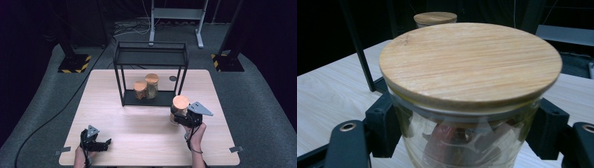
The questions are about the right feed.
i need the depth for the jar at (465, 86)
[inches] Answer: 1.8 in
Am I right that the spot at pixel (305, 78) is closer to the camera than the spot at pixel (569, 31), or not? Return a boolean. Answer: true
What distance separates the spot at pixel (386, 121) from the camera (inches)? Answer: 2.6 in
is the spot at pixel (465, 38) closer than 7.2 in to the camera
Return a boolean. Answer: true
